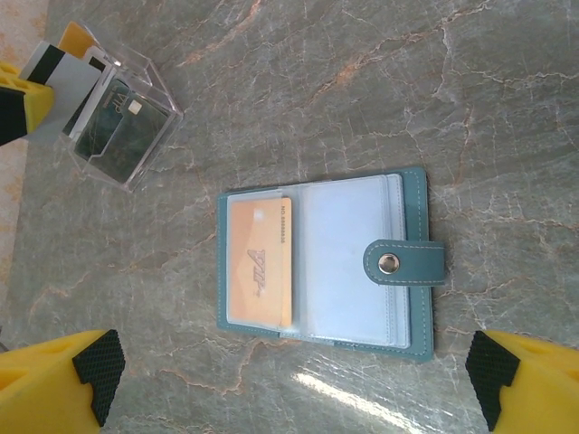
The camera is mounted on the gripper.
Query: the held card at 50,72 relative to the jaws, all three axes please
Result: Left: 20.0 centimetres; up: 5.1 centimetres; forward: 24.1 centimetres
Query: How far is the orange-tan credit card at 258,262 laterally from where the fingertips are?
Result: Left: 2.5 centimetres
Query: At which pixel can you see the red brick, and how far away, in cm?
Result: Not in this picture
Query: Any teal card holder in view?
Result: Yes
